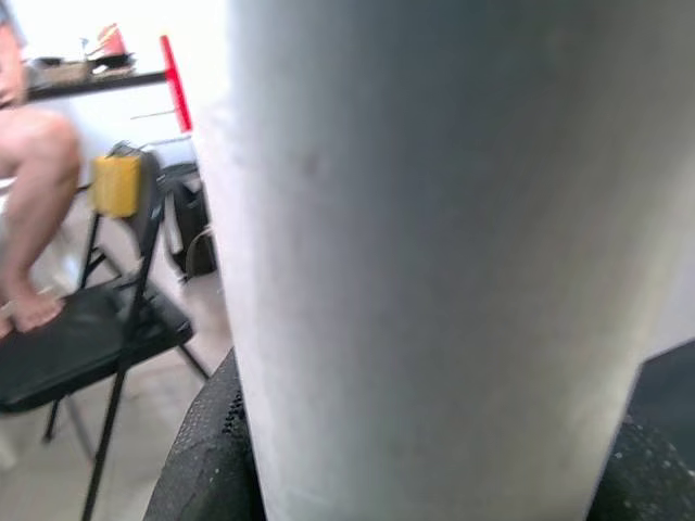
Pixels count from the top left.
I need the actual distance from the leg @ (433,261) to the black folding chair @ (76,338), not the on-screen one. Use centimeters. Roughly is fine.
I get 107 cm.
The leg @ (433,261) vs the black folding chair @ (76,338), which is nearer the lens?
The nearer one is the leg.
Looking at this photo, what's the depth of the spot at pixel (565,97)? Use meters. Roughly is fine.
Close to 0.04 m.
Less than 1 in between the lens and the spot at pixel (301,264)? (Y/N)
N
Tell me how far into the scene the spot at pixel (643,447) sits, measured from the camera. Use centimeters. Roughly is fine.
Maybe 7 cm.
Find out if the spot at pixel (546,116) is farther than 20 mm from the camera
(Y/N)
Y
